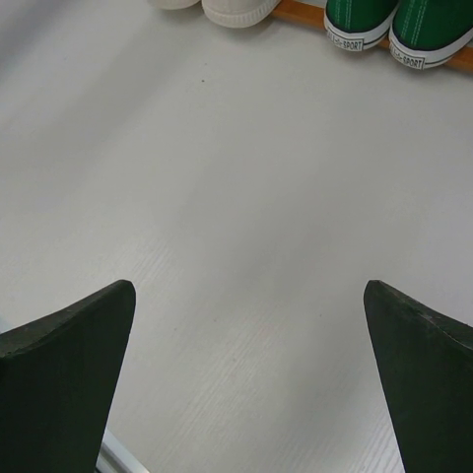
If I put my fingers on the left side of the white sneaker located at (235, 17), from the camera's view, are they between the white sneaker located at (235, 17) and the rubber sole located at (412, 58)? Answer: No.
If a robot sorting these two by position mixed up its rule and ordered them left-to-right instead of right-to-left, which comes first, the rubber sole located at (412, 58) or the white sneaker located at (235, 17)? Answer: The white sneaker.
